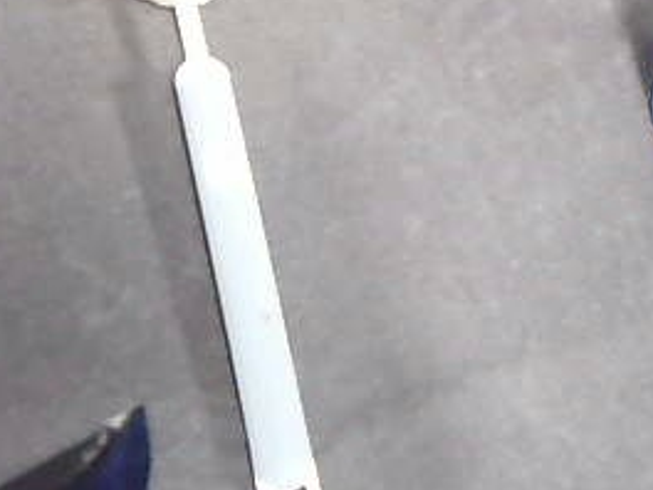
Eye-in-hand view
Operator: what is distance of the point at column 107, row 256 to the camera
Robot: About 15.5 in.
Operator: How far away from the viewer does the brush at pixel column 231, row 273 sit?
Robot: That's 14.9 in.
Operator: Can you tell how far the point at column 288, row 147 is from the camera?
Robot: Close to 16.6 in.
Operator: The point at column 82, row 238 is how far from the camera?
Robot: Approximately 15.5 in.
Operator: Find the distance between the point at column 82, row 347 and the camera.
Robot: Its depth is about 14.9 in.
Operator: Does the point at column 508, row 424 sit beyond the 7 in mark from the camera? Yes or no?
Robot: Yes.
Operator: If I'm looking through this camera, how far away is the point at column 471, row 377?
Robot: Around 15.5 in.
